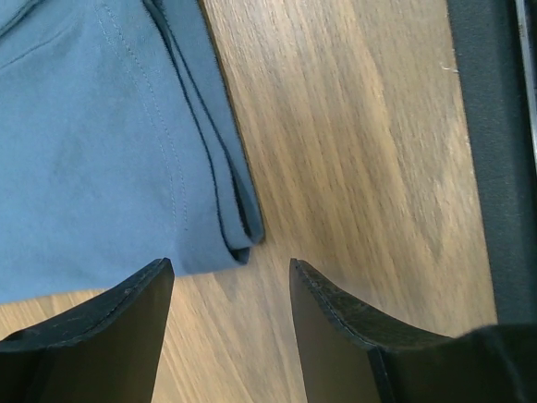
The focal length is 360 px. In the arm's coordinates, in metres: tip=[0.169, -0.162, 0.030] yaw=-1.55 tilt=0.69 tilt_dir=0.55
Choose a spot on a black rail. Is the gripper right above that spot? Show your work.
Black rail: pixel (500, 139)
Where the gripper would land: (247, 250)
Error right in the picture ≈ 0.091 m
Error up in the picture ≈ 0.052 m
Picture right, in the arm's axes = (cos(yaw), sin(yaw)) = (cos(-1.55), sin(-1.55)) = (0.021, -1.000)
Picture up, in the arm's axes = (-sin(yaw), cos(yaw)) = (1.000, 0.021)
Move = error right × picture right + error up × picture up = 0.091 × (0.021, -1.000) + 0.052 × (1.000, 0.021) = (0.054, -0.090) m
Target = tip + move = (0.169, -0.162) + (0.054, -0.090) = (0.223, -0.252) m
Distance to move = √(0.054² + (-0.090)²) = 0.105 m
Lined up (within 0.02 m)? 0.105 ≥ 0.02, so no
